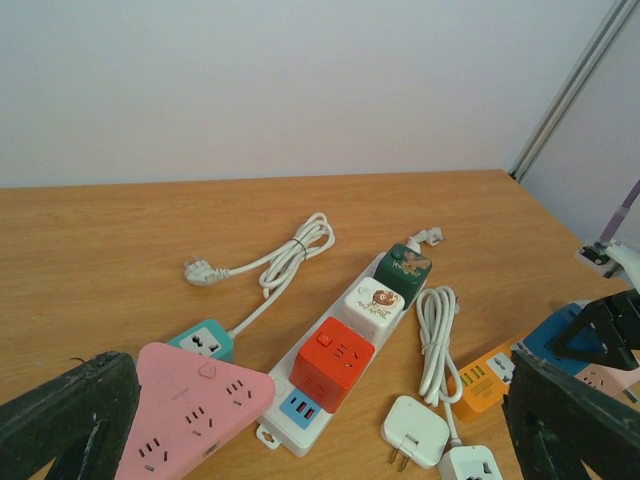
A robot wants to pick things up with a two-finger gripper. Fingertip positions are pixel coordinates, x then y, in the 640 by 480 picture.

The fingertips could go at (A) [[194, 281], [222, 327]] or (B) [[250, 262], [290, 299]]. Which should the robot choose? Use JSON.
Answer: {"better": "B", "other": "too_narrow"}

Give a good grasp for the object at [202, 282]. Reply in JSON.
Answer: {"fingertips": [[274, 245], [312, 283]]}

